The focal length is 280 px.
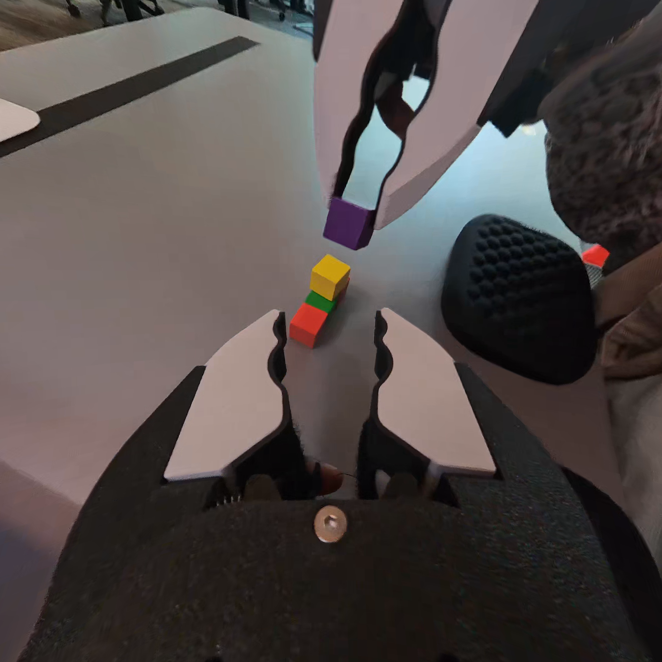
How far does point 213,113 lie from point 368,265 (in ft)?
0.996

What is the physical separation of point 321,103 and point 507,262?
0.218m

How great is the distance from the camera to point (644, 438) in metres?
0.180

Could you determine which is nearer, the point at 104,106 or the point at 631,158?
the point at 631,158

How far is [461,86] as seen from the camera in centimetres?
10.1

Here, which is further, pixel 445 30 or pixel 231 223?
pixel 231 223

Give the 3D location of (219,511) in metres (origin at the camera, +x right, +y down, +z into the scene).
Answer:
(-0.021, 0.034, 0.052)

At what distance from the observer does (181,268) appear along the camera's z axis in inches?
8.78

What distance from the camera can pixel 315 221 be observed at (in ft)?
0.908

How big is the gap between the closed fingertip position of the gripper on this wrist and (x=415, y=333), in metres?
0.051

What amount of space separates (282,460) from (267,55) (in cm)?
66.9

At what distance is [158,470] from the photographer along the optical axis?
2.47 inches

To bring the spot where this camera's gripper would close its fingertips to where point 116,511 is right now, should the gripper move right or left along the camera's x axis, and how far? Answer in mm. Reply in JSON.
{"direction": "left", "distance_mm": 43}

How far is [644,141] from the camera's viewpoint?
0.168 meters

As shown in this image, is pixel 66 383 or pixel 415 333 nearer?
pixel 415 333

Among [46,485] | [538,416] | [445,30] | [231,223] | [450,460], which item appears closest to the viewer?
[450,460]

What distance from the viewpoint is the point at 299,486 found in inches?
4.26

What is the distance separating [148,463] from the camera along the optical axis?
0.211ft

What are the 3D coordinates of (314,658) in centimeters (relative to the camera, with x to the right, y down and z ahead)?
(-0.2, 4.3, 3.7)

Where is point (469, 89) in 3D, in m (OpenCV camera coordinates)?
(0.050, -0.088, 0.101)

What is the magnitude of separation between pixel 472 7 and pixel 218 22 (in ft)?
2.336

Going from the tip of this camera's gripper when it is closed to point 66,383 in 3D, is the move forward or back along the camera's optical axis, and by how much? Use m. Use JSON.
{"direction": "forward", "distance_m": 0.022}

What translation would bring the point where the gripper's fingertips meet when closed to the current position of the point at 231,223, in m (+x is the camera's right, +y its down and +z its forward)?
(-0.092, -0.091, 0.114)

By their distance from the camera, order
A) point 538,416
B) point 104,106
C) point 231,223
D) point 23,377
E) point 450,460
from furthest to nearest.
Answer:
point 104,106
point 231,223
point 538,416
point 23,377
point 450,460

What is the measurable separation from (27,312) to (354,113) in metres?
0.237

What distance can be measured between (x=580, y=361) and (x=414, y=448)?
0.733 feet

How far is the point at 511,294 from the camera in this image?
0.766 ft
